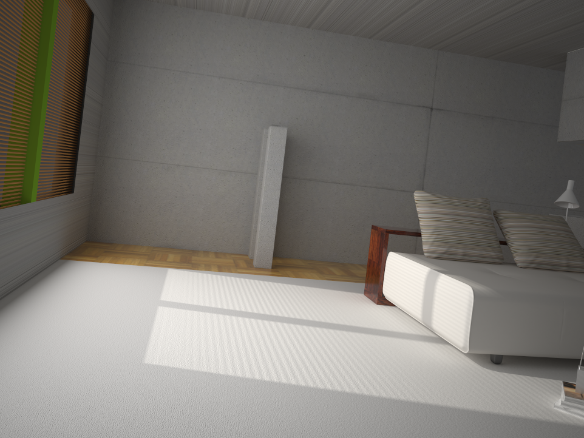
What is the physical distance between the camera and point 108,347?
3181 mm

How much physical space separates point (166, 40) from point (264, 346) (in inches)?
188

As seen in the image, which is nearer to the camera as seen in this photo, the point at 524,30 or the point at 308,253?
the point at 524,30

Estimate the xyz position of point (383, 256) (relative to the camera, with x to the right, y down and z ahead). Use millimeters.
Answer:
(866, 348, 5083)

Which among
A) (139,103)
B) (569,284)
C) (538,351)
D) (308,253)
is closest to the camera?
(538,351)

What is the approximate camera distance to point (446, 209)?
197 inches

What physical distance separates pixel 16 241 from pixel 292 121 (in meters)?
4.05

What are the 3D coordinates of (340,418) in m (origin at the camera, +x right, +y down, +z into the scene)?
(0.23, 0.94, 2.60)

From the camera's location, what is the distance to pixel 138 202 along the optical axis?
696 cm

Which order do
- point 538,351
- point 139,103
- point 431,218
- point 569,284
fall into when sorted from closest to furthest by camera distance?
1. point 538,351
2. point 569,284
3. point 431,218
4. point 139,103

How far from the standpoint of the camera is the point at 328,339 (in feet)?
12.6

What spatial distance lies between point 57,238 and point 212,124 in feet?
8.40

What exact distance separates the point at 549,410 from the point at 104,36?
589 centimetres

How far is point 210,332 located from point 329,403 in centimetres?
121

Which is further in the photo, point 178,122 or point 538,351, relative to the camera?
point 178,122

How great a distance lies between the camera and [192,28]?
6860 millimetres

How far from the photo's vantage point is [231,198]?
7.17 meters

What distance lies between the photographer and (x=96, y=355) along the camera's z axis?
304cm

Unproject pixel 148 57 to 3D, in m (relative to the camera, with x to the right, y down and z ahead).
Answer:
(-1.85, -2.08, 6.80)

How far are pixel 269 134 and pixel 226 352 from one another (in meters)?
3.47

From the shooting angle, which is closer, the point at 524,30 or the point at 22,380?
the point at 22,380

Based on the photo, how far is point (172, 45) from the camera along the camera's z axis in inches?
269

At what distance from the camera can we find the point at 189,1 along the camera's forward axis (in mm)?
6548
